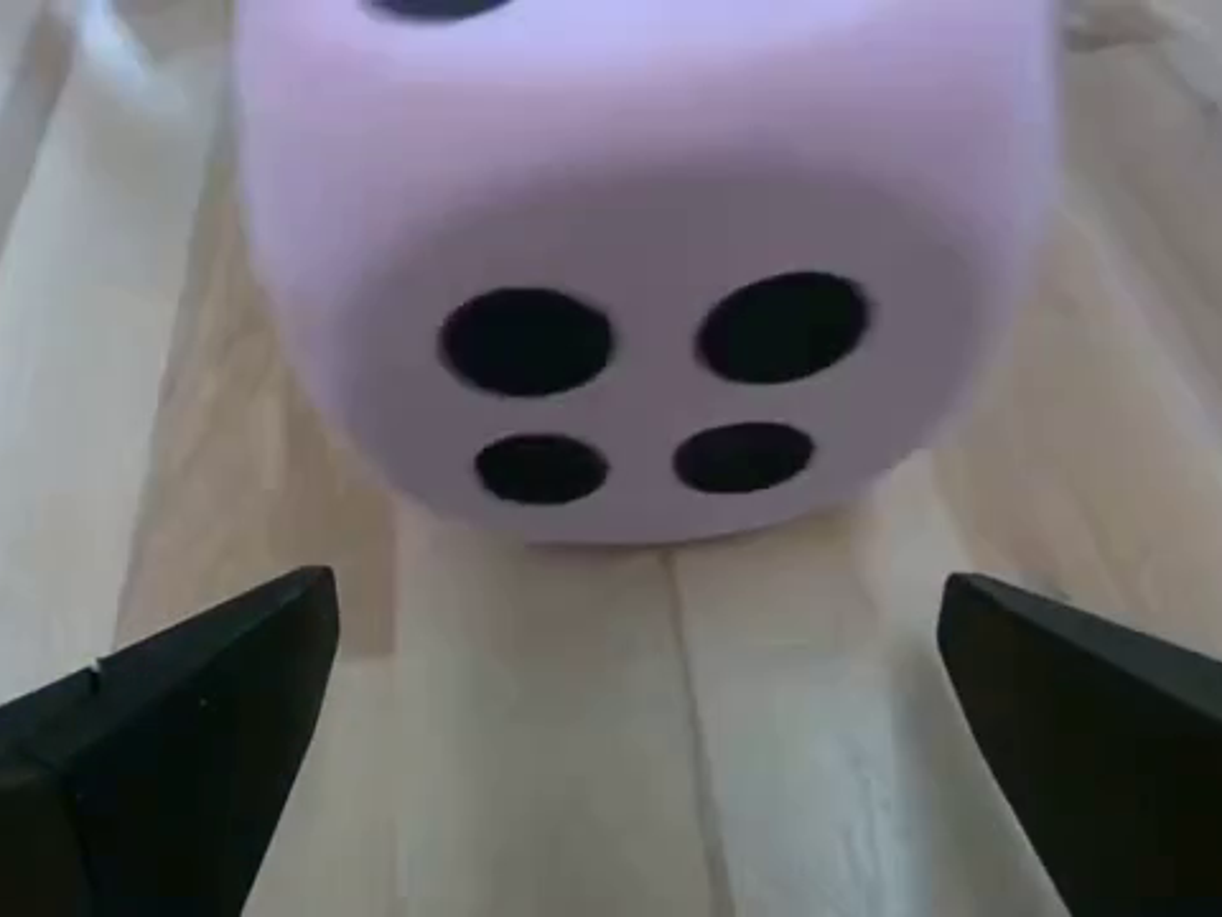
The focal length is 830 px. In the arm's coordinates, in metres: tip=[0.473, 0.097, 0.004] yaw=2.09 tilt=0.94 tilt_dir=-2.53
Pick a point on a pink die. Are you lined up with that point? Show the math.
Pink die: pixel (647, 220)
Going straight down, the gripper lands at: (651, 643)
Error right in the picture ≈ 0.003 m
Error up in the picture ≈ 0.016 m
Picture right, in the arm's axes = (cos(yaw), sin(yaw)) = (cos(2.09), sin(2.09)) = (-0.496, 0.868)
Picture up, in the arm's axes = (-sin(yaw), cos(yaw)) = (-0.868, -0.496)
Move = error right * picture right + error up * picture up = 0.003 * (-0.496, 0.868) + 0.016 * (-0.868, -0.496) = (-0.015, -0.005) m
Goal = tip + move = (0.473, 0.097) + (-0.015, -0.005) = (0.458, 0.092) m
Length of the move = sqrt((-0.015)^2 + (-0.005)^2) = 0.016 m
Lined up (within 0.02 m)? 0.016 < 0.02, so yes
